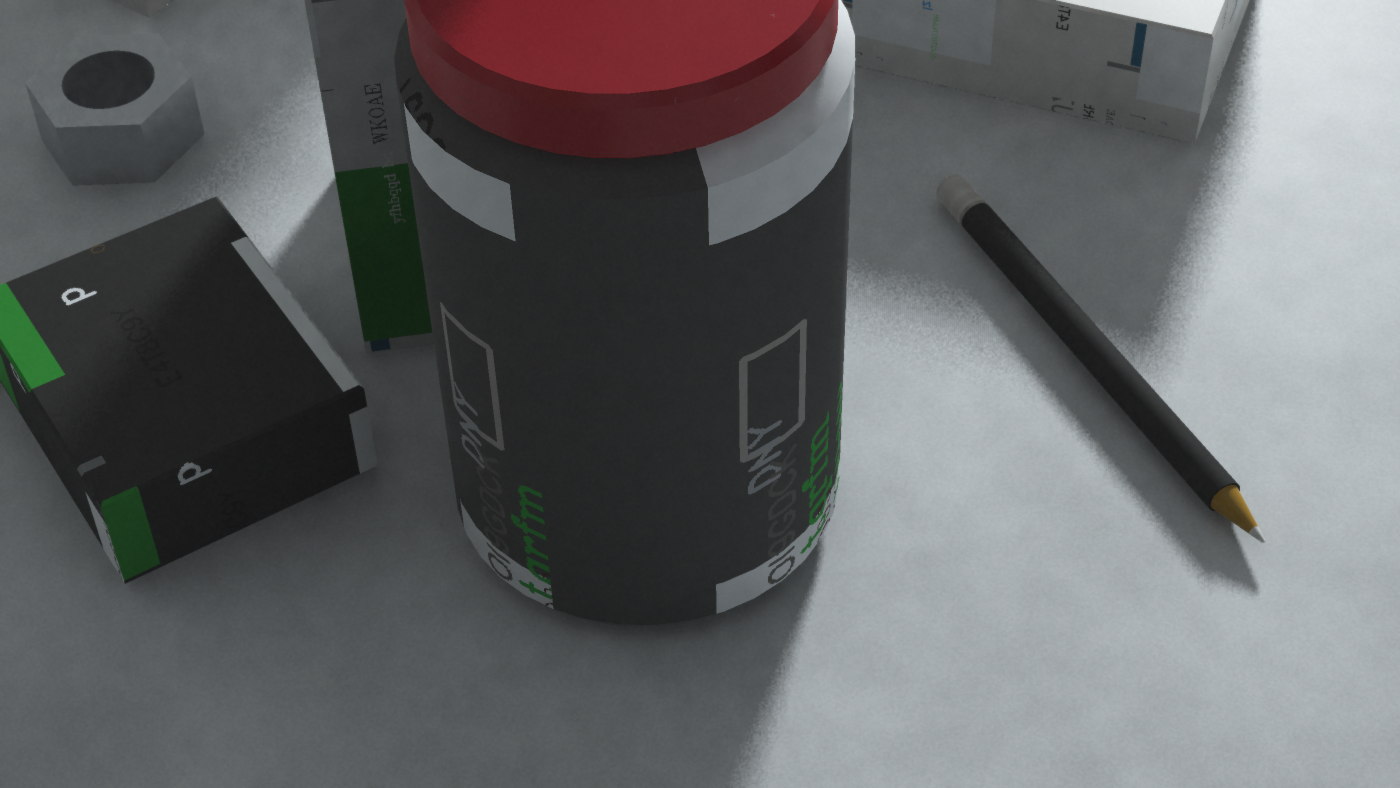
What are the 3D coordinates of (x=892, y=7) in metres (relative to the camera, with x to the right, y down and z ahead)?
(0.052, -0.105, 0.632)

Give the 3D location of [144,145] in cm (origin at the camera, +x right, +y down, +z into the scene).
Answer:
(-14.7, -6.6, 61.4)

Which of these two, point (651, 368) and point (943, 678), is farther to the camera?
point (943, 678)

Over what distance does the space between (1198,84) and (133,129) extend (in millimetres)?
280

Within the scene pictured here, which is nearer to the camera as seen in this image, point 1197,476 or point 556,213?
point 556,213

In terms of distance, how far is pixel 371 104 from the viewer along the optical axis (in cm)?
52.2

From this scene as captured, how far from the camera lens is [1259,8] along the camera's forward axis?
66.7 centimetres

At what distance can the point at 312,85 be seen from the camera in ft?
2.135

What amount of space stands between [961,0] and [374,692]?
9.80 inches

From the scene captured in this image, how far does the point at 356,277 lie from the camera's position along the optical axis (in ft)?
1.833

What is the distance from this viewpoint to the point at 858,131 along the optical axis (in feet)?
2.077

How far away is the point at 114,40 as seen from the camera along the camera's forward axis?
2.078ft

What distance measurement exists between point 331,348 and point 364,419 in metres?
0.018

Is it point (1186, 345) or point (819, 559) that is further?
point (1186, 345)

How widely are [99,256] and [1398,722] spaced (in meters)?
0.319

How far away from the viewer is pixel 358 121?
525 millimetres

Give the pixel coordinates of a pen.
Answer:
[1098,354]

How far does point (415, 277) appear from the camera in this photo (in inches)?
22.13
